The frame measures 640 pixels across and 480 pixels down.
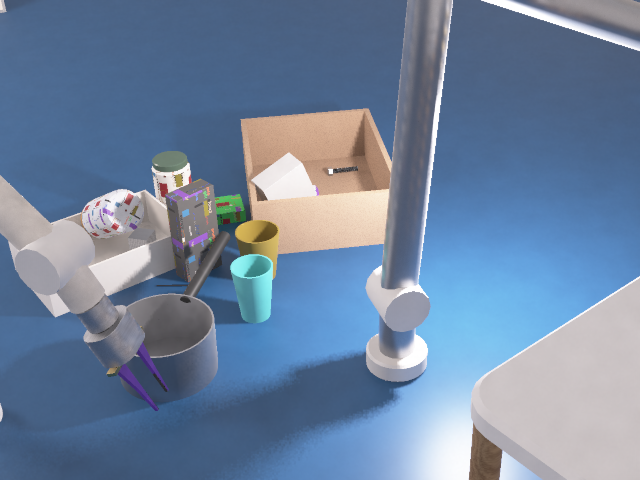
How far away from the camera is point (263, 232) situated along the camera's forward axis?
5.636ft

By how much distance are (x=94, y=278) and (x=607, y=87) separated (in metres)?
1.782

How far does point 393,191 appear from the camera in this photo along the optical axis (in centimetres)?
130.5

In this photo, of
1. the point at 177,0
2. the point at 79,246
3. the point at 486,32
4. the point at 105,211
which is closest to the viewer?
the point at 79,246

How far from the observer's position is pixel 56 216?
1946mm

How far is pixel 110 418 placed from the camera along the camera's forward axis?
1.406 meters

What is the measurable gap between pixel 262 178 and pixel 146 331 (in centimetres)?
41.6

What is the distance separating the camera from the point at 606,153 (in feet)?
6.916

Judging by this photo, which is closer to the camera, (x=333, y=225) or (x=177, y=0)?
(x=333, y=225)

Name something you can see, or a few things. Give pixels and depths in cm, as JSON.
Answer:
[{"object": "cup", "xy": [253, 287], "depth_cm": 154.7}]

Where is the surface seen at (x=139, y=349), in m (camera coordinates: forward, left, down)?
(1.163, 0.236, 0.143)

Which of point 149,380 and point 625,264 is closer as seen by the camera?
point 149,380

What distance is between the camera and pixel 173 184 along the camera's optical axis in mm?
1819

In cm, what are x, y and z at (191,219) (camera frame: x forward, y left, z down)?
(165.8, 24.0, -3.8)

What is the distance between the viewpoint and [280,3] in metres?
3.157

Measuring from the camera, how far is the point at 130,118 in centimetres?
236.9

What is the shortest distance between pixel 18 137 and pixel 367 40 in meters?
1.125

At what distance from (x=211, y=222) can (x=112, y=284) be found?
0.723 feet
